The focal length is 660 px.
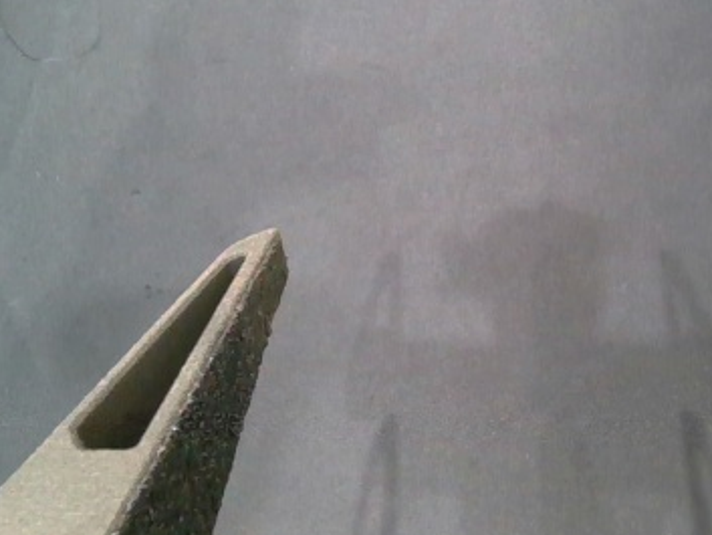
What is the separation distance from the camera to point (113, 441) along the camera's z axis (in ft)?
0.295

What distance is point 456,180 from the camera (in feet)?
0.857

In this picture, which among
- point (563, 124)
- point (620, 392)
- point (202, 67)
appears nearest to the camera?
point (620, 392)

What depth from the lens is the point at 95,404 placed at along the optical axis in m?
0.090

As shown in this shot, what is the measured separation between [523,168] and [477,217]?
2.9cm

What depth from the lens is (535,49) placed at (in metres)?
0.279

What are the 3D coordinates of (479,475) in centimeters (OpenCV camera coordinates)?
(4.2, 7.0, 21.5)

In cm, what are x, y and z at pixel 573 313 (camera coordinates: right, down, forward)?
(8.0, 1.7, 22.9)

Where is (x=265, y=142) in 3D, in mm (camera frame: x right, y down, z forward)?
(-36, -52, 287)

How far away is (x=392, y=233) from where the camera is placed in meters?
0.258

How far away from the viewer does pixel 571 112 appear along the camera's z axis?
26.3cm

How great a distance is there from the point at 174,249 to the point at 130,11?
5.20 inches

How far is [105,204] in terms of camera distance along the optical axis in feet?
0.954

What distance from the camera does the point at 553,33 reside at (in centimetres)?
28.1

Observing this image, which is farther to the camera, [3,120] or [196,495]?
[3,120]

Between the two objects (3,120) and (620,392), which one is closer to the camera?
(620,392)

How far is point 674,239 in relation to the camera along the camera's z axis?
0.232 metres

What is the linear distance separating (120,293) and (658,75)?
0.236 meters

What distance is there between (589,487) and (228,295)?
0.152m

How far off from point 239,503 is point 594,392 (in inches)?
4.99

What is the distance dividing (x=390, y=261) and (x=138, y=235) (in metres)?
0.103

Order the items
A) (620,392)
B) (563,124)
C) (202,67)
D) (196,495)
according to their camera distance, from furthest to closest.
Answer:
(202,67)
(563,124)
(620,392)
(196,495)

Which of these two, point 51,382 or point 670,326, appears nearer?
point 670,326
